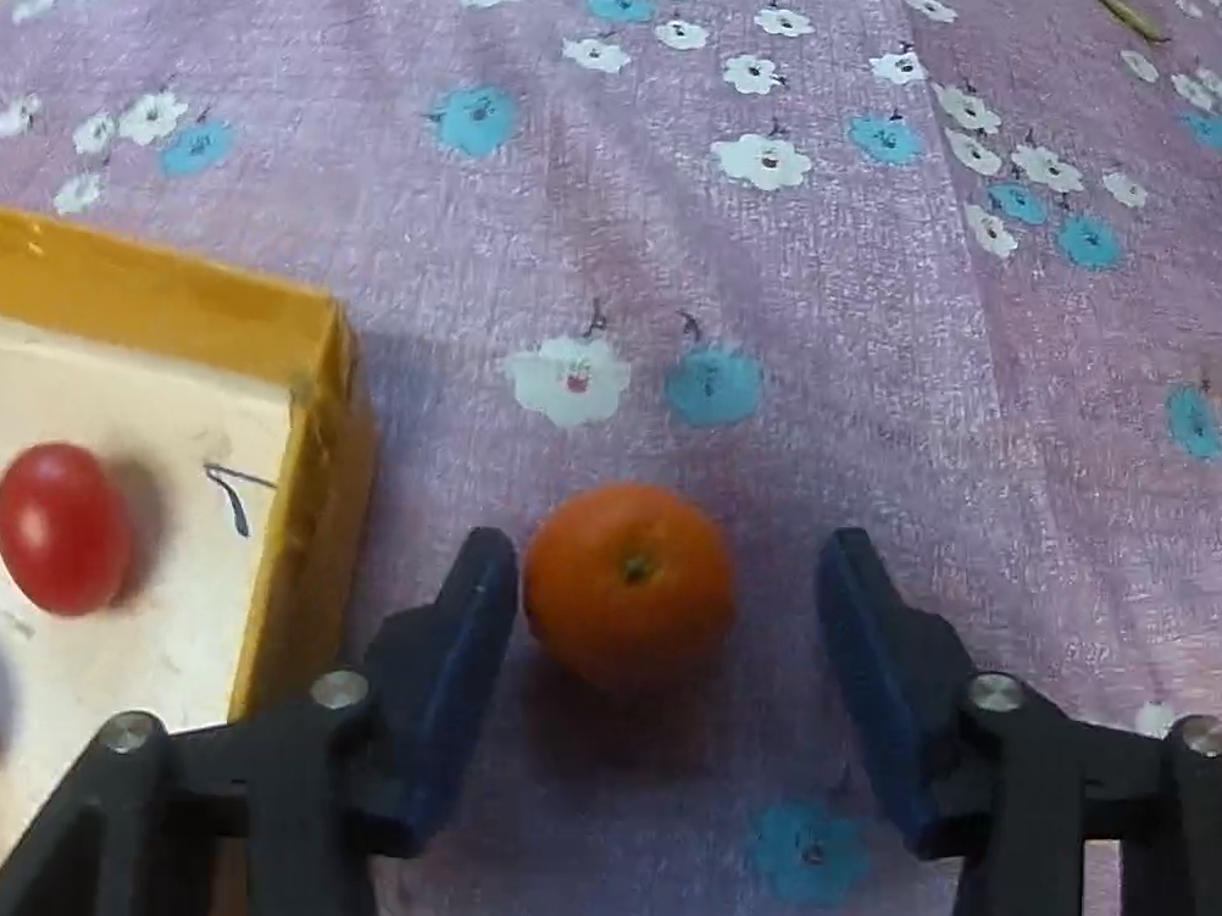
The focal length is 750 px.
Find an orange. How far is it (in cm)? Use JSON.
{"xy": [631, 587], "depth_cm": 11.0}
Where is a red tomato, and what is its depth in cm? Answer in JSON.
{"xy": [62, 526], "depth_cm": 9.8}
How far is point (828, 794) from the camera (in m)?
0.116
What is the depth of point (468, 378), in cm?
15.4
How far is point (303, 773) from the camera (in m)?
0.062
